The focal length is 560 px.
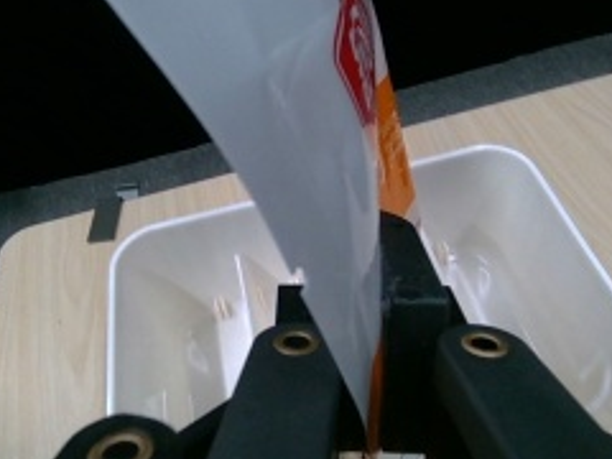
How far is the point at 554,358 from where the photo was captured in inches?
12.33

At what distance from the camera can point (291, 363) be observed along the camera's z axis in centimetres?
7.0

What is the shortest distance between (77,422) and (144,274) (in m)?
0.107

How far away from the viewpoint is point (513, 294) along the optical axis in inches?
13.57

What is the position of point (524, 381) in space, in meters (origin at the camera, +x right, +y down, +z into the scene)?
(0.025, 0.017, 0.065)

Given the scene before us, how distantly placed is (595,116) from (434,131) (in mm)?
130

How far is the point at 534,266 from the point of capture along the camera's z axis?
31.8 centimetres

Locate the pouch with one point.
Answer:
[325,146]

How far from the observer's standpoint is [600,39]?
1.544 meters

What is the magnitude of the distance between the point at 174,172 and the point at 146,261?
1039 millimetres

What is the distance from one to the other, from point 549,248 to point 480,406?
26.1cm

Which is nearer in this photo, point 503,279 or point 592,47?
point 503,279

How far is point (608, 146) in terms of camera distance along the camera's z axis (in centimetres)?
42.8

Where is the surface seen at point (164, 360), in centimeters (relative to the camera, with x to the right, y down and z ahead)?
(-8.3, 7.7, 32.7)

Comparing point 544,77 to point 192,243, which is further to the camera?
point 544,77

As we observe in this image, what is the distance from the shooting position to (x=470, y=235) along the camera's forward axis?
365 mm

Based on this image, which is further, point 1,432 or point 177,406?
point 1,432

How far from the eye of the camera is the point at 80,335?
38.0cm
